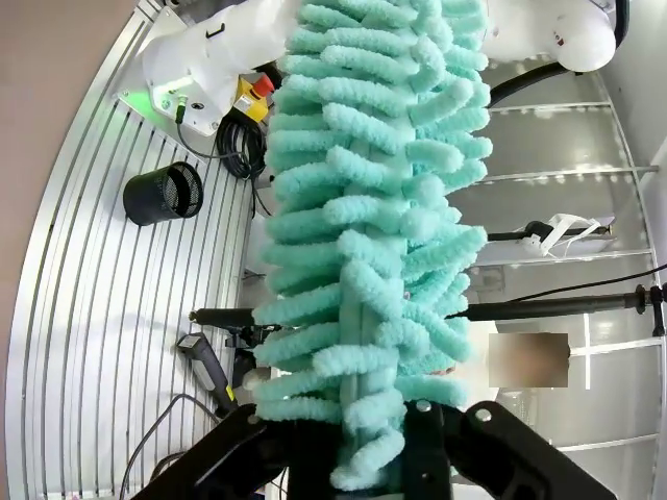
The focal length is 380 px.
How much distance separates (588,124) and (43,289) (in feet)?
9.682

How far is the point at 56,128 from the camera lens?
27.5 cm

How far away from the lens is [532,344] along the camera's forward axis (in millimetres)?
1194

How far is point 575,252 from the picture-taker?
6.832 ft

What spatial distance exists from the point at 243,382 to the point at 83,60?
1.976 feet

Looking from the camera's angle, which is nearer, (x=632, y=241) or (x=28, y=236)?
(x=28, y=236)

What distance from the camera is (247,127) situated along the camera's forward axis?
2.493ft

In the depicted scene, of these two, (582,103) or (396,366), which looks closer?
(396,366)

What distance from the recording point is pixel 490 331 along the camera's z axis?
128.9cm

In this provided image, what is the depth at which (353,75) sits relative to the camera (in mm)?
99

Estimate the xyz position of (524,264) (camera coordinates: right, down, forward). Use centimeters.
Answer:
(127.0, 5.6, 228.8)

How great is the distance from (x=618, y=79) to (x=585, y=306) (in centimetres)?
288.6

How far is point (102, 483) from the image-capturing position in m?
0.393

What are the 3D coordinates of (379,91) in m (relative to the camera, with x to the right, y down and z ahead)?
(0.013, -0.045, 0.096)

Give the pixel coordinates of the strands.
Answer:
(365, 208)

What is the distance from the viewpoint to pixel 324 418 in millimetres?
89

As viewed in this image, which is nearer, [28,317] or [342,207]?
[342,207]

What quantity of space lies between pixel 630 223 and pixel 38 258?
110.09 inches
